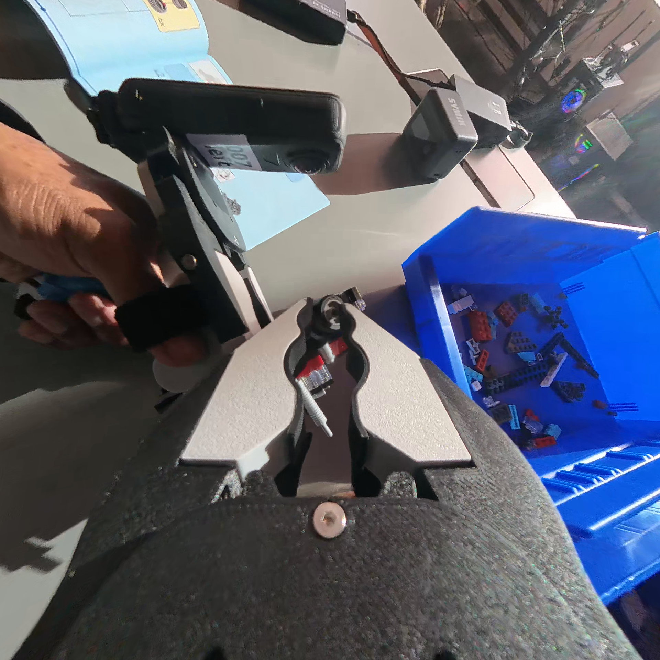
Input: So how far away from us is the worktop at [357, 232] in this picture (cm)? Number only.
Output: 28.9
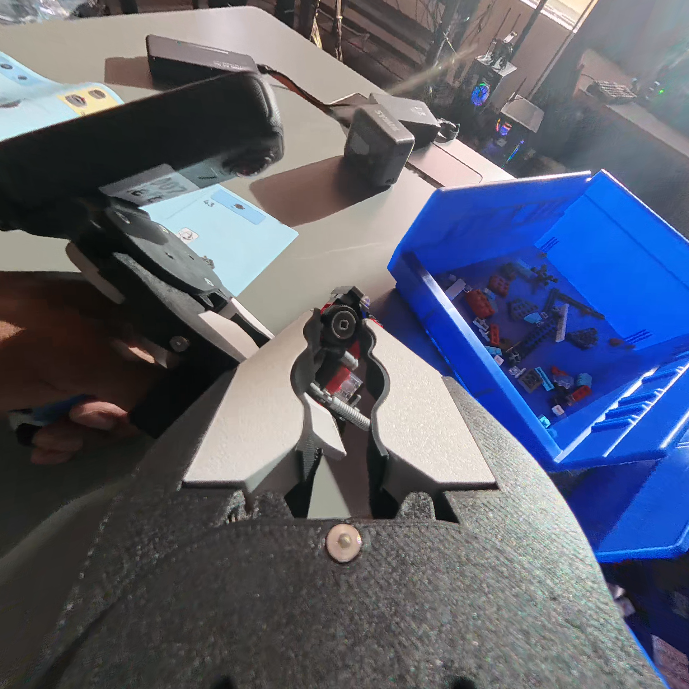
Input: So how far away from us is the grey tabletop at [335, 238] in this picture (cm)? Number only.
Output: 31.0
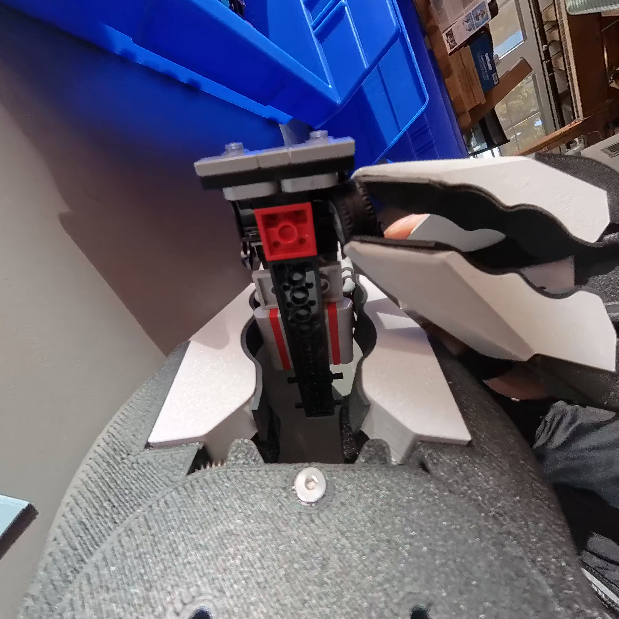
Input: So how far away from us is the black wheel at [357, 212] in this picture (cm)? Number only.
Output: 7.3
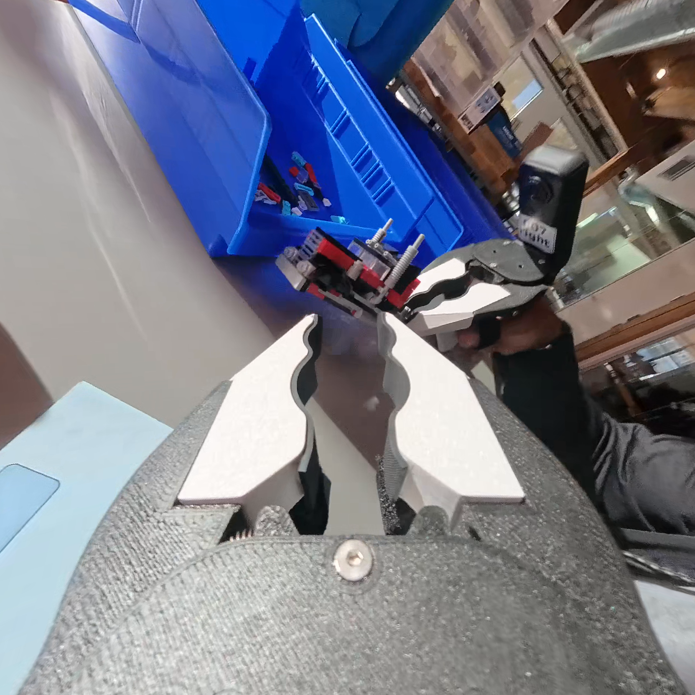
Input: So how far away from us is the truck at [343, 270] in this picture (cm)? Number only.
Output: 19.4
